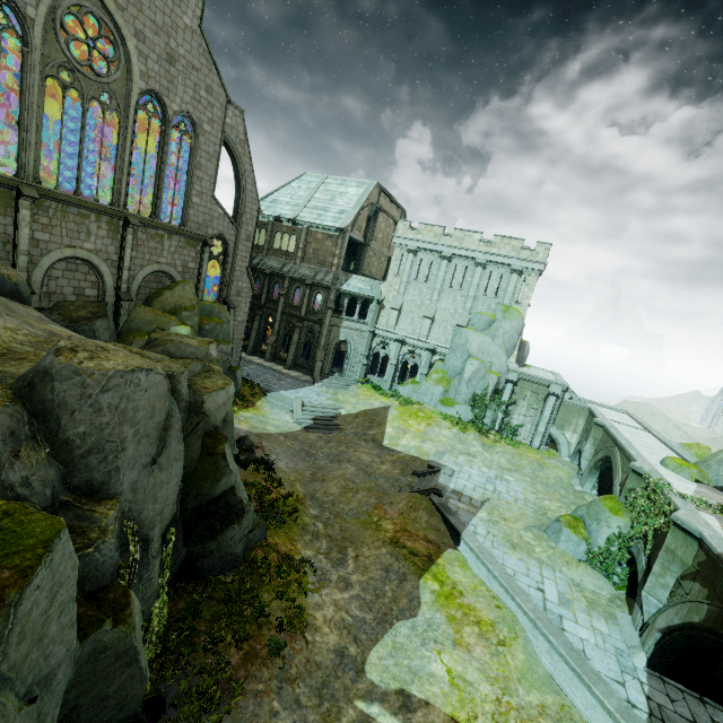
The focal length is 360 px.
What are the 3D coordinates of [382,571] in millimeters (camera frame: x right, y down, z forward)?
(878, 8804, 15188)

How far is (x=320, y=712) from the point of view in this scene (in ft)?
32.1

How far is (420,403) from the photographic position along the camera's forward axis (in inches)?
1275

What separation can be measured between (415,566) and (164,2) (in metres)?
31.5

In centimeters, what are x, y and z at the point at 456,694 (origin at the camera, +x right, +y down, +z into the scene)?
(287, 999, 1086)

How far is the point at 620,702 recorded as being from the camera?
34.8ft

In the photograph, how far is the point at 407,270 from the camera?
116 feet

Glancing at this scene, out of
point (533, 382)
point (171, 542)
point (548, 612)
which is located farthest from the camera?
point (533, 382)

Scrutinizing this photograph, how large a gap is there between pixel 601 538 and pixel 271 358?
1198 inches

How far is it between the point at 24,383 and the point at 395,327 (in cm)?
3072

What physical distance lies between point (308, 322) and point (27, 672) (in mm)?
32080

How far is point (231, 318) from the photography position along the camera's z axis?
29922 mm

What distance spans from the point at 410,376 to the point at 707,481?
2709cm

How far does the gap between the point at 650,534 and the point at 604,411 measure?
1878 cm

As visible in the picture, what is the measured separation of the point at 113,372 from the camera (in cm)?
759

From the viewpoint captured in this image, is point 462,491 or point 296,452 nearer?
point 462,491

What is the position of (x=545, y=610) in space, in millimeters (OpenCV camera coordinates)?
(6836, 9275, 13461)

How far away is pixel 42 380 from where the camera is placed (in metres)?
7.29

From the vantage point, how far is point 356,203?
3597 centimetres

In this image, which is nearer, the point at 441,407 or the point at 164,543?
the point at 164,543

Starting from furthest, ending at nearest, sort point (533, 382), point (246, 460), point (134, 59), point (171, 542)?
point (533, 382) → point (134, 59) → point (246, 460) → point (171, 542)

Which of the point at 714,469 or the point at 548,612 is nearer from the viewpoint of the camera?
the point at 548,612

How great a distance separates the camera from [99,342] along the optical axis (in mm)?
8570
